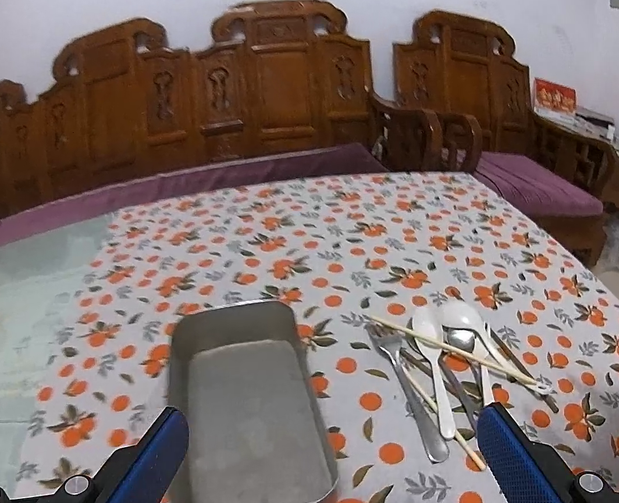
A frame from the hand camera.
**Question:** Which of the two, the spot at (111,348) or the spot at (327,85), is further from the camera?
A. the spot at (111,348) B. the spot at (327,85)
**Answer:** B

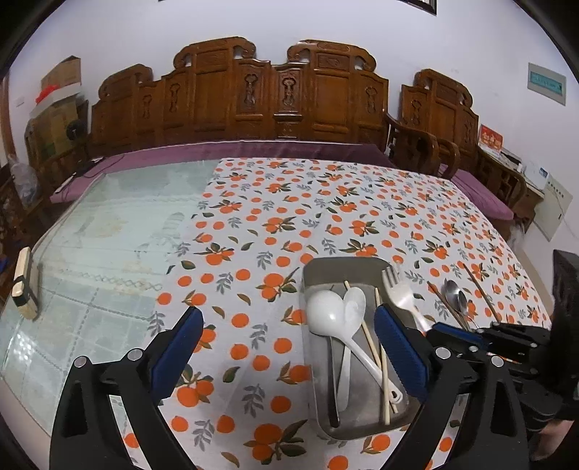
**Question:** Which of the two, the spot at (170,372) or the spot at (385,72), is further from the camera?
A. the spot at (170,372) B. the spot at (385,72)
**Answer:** B

